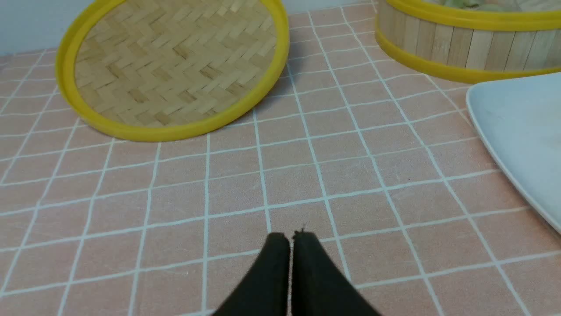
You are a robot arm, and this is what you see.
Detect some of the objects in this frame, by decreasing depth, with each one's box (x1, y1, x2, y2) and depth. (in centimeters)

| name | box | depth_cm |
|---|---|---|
| yellow woven bamboo lid | [57, 0, 289, 141] | 45.8 |
| yellow bamboo steamer basket | [375, 0, 561, 83] | 41.0 |
| white plate | [466, 73, 561, 233] | 34.9 |

